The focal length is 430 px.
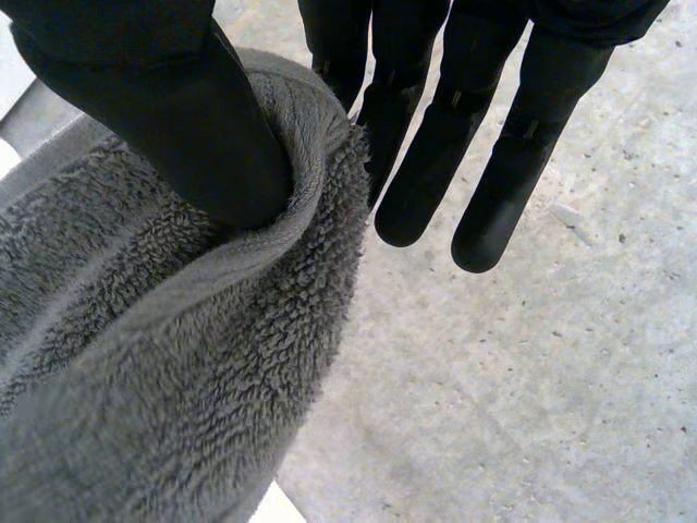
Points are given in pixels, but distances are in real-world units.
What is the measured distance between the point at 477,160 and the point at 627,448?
1.403 ft

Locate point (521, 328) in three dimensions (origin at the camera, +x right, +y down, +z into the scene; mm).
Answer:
(242, 97, 587)

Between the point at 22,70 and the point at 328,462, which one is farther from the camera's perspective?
the point at 22,70

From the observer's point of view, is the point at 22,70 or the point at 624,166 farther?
the point at 22,70

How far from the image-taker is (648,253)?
0.559m

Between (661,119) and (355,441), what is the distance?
615 millimetres

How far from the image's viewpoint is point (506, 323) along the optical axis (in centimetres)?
59.2

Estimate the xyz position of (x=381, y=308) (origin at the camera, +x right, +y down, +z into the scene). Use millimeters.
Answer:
(54, 75, 635)

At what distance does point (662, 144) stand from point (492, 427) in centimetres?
44.4

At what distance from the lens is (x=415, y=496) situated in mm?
598

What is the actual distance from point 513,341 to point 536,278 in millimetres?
92

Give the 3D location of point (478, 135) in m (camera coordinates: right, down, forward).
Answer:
(0.196, -0.179, 0.626)

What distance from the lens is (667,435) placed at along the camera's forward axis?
53.4cm

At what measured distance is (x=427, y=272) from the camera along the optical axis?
0.625 meters

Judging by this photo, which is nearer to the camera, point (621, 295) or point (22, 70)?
point (621, 295)

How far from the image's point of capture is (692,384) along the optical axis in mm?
533

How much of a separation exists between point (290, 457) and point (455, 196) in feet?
1.514

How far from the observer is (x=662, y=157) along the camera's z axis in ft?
1.857

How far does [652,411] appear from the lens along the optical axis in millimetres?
540

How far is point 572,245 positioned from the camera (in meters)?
0.582

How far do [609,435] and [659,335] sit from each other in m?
0.144
